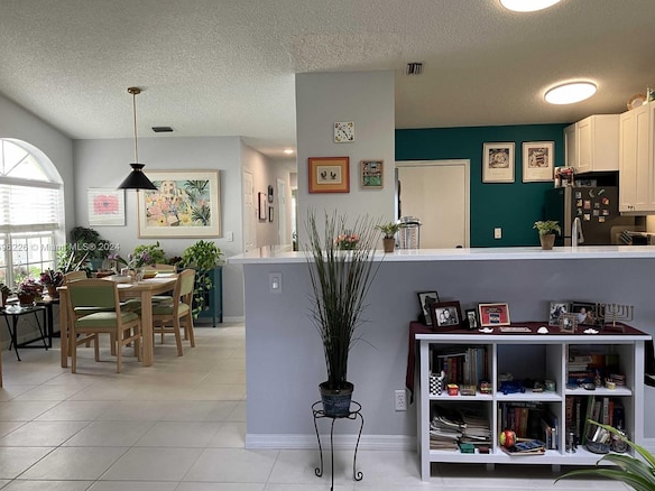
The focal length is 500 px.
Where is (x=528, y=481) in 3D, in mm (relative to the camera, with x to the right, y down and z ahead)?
(1028, 1205, 2510)

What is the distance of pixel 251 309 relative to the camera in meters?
2.92

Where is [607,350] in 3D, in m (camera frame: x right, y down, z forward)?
(1.51, 0.56, 2.64)

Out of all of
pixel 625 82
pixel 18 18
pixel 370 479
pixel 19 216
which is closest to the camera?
pixel 370 479

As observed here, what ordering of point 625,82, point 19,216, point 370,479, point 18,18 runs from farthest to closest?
point 19,216, point 625,82, point 18,18, point 370,479

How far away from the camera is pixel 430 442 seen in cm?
257

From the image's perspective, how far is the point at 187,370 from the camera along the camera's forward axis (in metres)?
4.51

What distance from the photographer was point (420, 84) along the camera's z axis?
4.47 metres

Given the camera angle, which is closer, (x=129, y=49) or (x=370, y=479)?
(x=370, y=479)

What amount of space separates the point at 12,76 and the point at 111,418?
3243mm

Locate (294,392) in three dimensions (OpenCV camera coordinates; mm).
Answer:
(-194, 868, 2920)

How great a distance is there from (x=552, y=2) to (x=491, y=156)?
2.85m

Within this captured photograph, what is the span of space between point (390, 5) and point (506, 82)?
1766mm

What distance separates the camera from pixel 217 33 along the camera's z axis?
3.63 m

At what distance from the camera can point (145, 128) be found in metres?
6.05

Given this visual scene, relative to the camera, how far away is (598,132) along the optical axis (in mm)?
4966

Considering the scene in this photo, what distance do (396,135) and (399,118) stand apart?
0.48 metres

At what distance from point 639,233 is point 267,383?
3.95 metres

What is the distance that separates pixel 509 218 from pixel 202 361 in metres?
3.73

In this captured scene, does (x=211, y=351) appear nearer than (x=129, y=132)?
Yes

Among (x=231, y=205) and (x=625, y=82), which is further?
(x=231, y=205)

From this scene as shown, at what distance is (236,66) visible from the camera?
418 centimetres

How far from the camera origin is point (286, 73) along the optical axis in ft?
13.9
